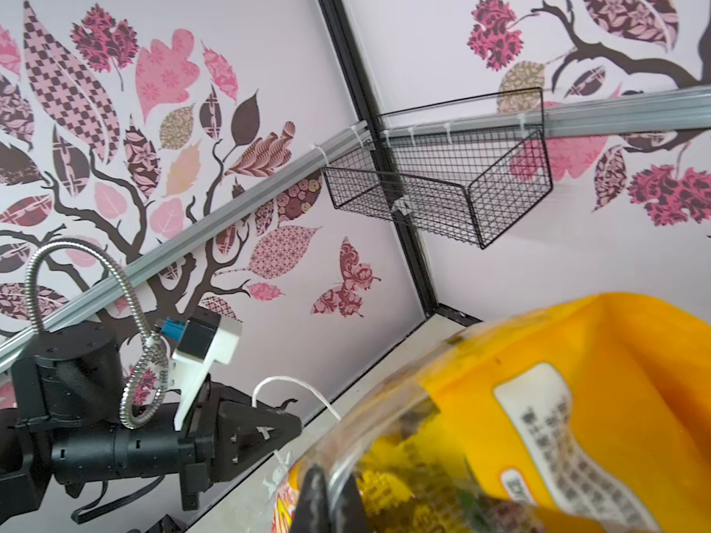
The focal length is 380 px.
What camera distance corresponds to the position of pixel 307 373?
85.6 cm

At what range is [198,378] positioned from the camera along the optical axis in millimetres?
314

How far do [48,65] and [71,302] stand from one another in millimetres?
323

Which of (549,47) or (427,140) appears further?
(427,140)

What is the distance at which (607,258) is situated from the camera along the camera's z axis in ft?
1.907

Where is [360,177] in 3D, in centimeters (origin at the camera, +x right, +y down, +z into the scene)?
(0.6, -17.2, 80.0)

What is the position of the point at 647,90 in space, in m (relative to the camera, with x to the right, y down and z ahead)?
(0.310, -0.176, 0.434)

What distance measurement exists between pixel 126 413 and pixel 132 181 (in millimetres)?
419

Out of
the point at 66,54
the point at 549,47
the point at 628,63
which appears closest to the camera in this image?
the point at 628,63

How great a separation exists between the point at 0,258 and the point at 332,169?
0.551 m

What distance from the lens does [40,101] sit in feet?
1.686

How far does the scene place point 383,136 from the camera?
784 millimetres

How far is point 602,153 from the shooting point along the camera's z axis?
1.687 ft

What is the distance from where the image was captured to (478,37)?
547mm

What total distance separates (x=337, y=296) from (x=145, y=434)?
57.1 cm

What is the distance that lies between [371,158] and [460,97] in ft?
0.787

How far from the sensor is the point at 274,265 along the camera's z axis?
2.502 feet

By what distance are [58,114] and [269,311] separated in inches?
18.08

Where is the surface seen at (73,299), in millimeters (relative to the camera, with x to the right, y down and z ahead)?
(-455, 49, 582)

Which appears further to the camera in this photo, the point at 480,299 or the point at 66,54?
the point at 480,299

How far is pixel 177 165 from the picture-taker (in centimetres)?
63.0

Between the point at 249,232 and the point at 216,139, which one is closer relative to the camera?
the point at 216,139

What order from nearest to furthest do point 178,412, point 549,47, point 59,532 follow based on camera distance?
point 178,412 → point 549,47 → point 59,532
